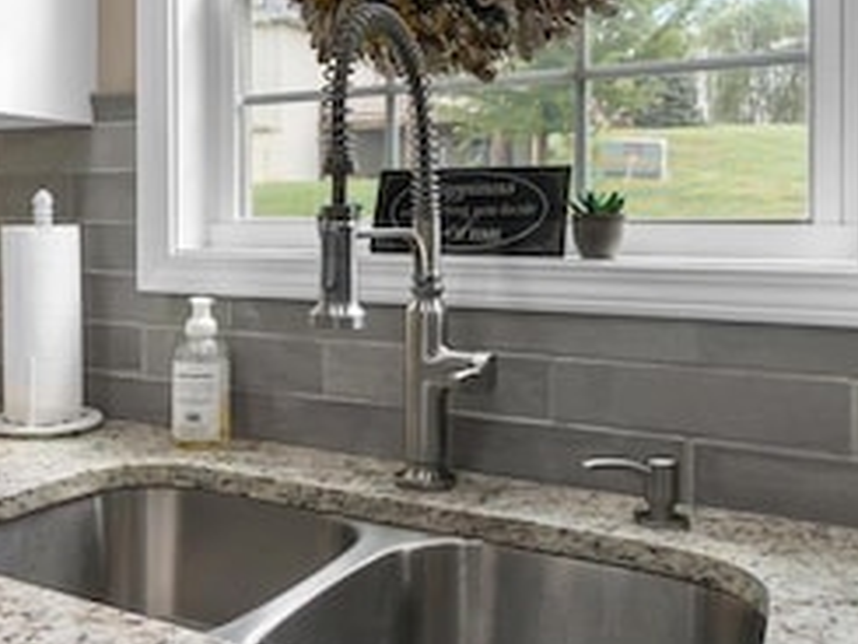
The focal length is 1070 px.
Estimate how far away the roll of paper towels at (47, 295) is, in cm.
157.2
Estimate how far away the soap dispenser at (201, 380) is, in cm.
147.9
